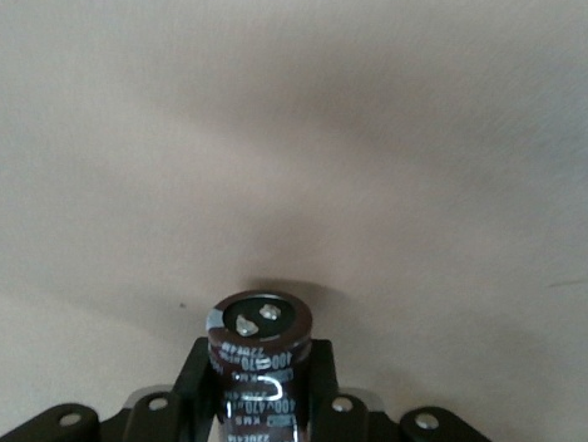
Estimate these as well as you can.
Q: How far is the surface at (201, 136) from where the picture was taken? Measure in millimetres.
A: about 148 mm
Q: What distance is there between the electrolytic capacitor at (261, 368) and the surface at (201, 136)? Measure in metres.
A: about 0.070 m
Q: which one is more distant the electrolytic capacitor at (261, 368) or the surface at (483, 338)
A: the surface at (483, 338)
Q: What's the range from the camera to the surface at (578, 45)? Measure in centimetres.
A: about 12.7 cm
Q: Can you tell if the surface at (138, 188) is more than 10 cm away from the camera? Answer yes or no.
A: yes
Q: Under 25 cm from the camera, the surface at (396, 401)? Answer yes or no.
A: yes
